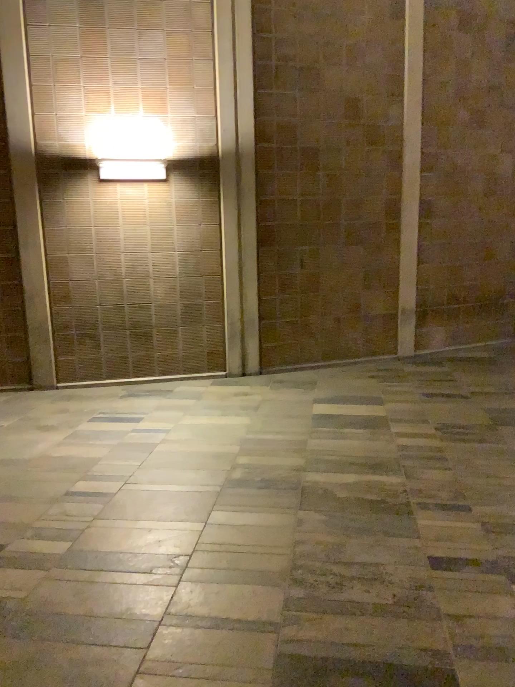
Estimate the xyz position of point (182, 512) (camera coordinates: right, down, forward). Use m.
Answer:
(-0.39, 0.93, 3.00)

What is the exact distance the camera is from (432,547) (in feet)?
8.51

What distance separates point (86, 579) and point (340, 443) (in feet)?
6.68

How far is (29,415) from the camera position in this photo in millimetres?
4652

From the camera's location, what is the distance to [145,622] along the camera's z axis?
2.14m

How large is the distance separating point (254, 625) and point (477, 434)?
2.49 metres

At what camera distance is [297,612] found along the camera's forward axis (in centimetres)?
218

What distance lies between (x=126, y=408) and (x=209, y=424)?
860 millimetres

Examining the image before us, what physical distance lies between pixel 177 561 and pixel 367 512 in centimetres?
101

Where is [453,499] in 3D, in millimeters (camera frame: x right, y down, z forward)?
(1056, 874, 3053)

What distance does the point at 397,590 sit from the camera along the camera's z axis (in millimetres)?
2295

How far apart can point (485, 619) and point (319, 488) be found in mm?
1251

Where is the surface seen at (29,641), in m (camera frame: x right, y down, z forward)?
(-0.82, 1.10, 2.06)

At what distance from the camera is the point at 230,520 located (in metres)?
2.90

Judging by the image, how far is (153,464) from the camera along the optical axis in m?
3.65

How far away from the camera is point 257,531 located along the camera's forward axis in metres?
2.79

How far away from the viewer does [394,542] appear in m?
2.65
